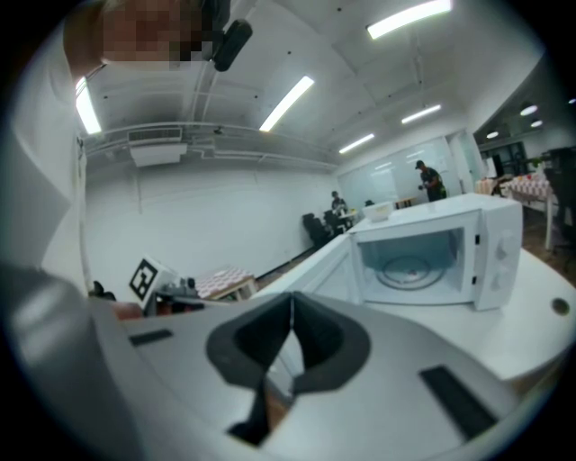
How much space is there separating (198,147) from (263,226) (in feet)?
7.352

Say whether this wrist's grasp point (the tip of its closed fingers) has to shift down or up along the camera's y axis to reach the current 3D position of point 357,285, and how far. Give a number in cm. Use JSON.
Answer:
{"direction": "down", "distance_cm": 12.6}

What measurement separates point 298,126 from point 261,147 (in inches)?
55.18

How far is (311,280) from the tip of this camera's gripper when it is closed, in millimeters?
174

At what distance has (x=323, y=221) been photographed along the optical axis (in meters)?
4.446

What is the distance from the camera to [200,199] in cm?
254.8

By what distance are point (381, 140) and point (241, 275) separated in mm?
6007

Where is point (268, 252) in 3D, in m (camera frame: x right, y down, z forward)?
(-0.570, 0.624, 3.304)

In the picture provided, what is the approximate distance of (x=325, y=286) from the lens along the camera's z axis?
0.295 meters

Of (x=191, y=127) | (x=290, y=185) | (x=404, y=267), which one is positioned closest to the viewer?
(x=404, y=267)

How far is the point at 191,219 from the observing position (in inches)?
93.77

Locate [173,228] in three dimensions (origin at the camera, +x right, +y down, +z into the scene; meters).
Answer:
(-2.293, 0.016, 2.139)

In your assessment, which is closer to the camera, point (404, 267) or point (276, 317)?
point (276, 317)

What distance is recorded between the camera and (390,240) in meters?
0.505

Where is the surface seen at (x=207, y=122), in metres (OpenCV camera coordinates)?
(-1.862, -2.335, 2.262)

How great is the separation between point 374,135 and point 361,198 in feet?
8.358

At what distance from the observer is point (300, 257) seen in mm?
3764

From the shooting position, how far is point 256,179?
346.4 cm

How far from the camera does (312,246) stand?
4249 mm

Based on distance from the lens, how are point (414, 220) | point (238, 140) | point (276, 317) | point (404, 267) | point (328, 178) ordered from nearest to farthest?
point (276, 317) < point (414, 220) < point (404, 267) < point (238, 140) < point (328, 178)

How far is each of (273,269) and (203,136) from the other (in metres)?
3.348

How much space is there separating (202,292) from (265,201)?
285.0 cm

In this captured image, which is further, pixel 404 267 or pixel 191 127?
pixel 191 127

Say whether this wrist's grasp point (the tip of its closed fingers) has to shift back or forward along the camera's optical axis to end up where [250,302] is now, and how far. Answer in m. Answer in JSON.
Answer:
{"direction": "back", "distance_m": 0.025}

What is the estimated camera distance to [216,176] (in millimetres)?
2827

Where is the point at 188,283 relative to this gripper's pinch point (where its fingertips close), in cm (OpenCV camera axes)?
(-17.3, 4.4, 8.7)

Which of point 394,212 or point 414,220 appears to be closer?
point 414,220
